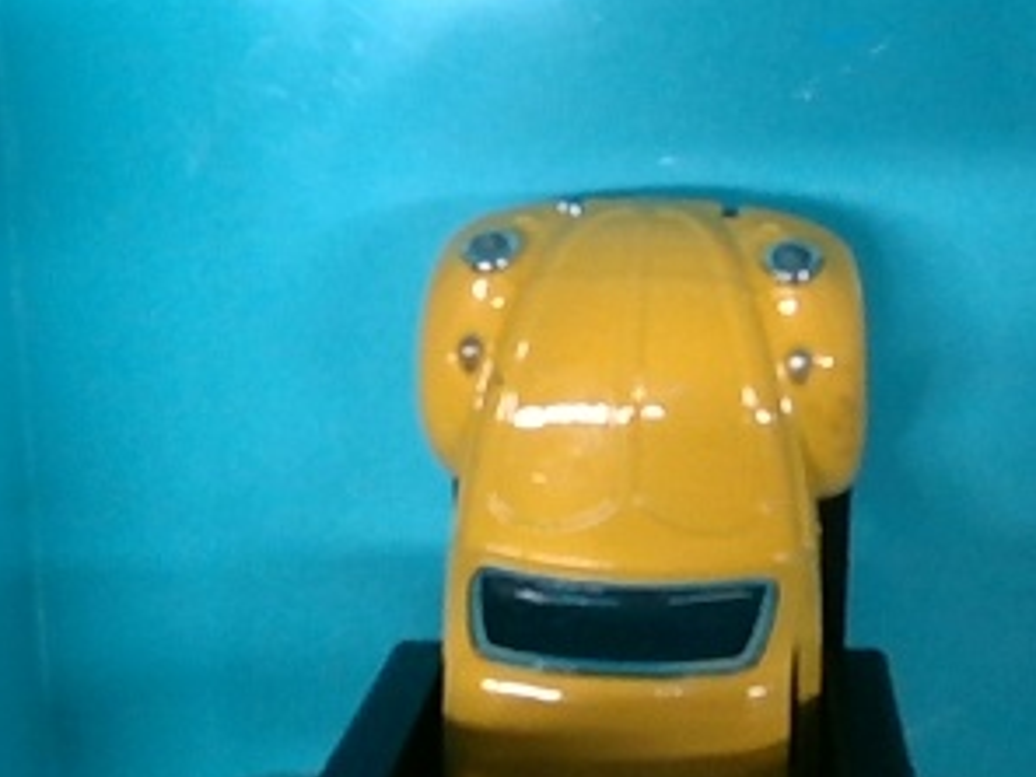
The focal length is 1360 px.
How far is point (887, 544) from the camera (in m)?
0.174
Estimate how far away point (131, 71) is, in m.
0.168
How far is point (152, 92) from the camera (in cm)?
16.8
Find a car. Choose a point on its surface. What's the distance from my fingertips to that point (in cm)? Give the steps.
Where the fingertips would meet: at (636, 773), depth ~ 16.4 cm
Car: at (645, 365), depth ~ 13.4 cm
Forward = object depth - fingertip depth = 13.4 - 16.4 = -3.0 cm
Right of the fingertips ~ 0.3 cm
Down from the fingertips ~ -5.2 cm
Straight-line distance = sqrt(forward**2 + right**2 + down**2) = sqrt((-3.0)**2 + 0.3**2 + (-5.2)**2) = 6.0 cm
